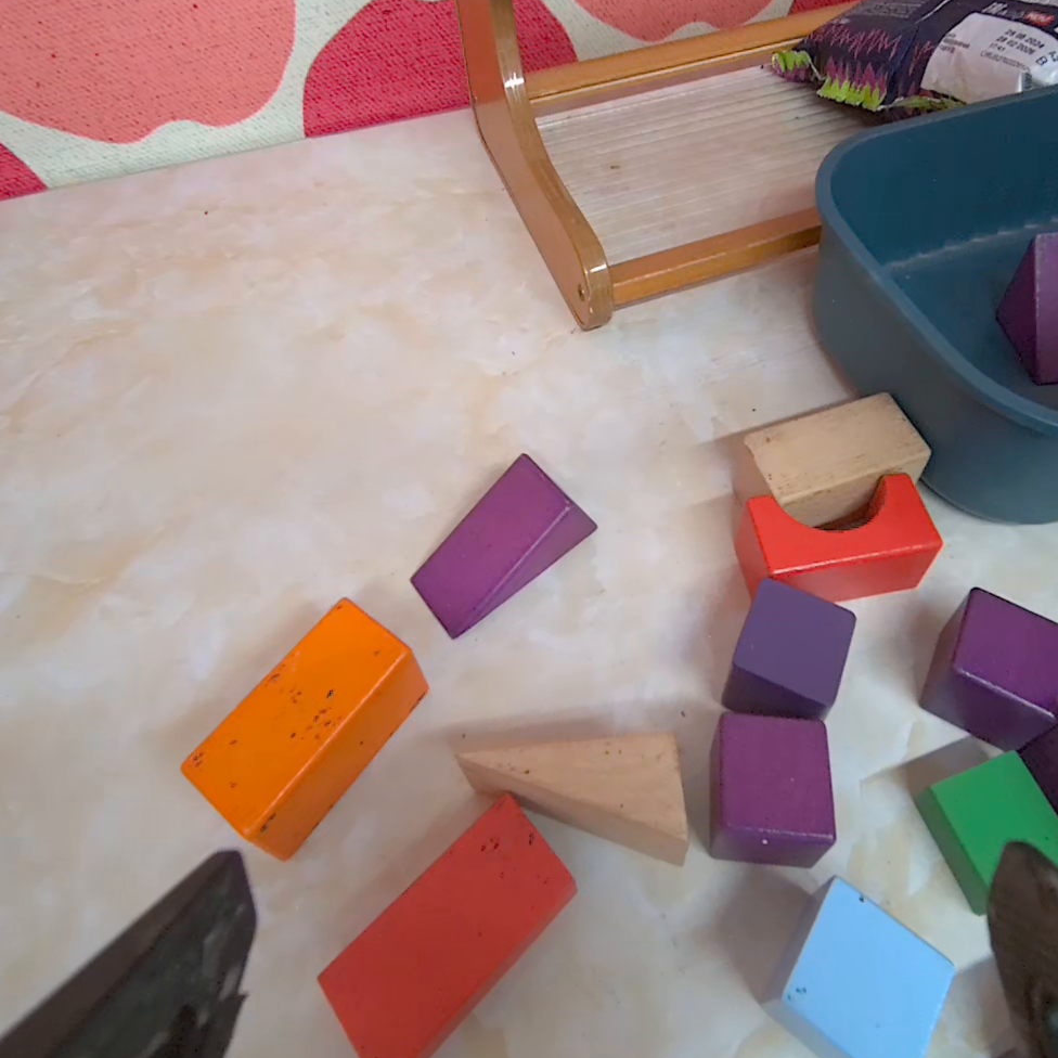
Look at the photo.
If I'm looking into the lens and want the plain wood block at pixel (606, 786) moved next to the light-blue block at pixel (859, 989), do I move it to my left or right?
Left.
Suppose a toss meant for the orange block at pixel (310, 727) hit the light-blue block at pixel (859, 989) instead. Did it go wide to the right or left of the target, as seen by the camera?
Right.
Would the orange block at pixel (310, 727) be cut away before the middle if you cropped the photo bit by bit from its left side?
Yes.
